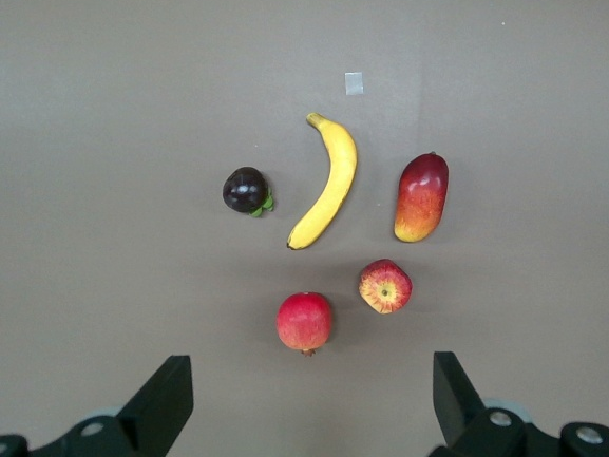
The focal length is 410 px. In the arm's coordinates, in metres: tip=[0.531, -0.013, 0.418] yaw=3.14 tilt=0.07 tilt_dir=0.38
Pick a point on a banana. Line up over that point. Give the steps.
Banana: at (331, 183)
Going straight down, the gripper lands at: (353, 217)
Offset right in the picture ≈ -0.026 m
Offset up in the picture ≈ 0.052 m
Picture right, in the arm's axes = (cos(yaw), sin(yaw)) = (cos(3.14), sin(3.14)) = (-1.000, 0.002)
Picture up, in the arm's axes = (-sin(yaw), cos(yaw)) = (-0.002, -1.000)
Move = offset right × picture right + offset up × picture up = -0.026 × (-1.000, 0.002) + 0.052 × (-0.002, -1.000) = (0.026, -0.052) m
New position = tip + move = (0.531, -0.013) + (0.026, -0.052) = (0.557, -0.065) m
Length of the move = √(0.026² + (-0.052)²) = 0.058 m
Lined up already (within 0.02 m)? 0.058 ≥ 0.02, so no
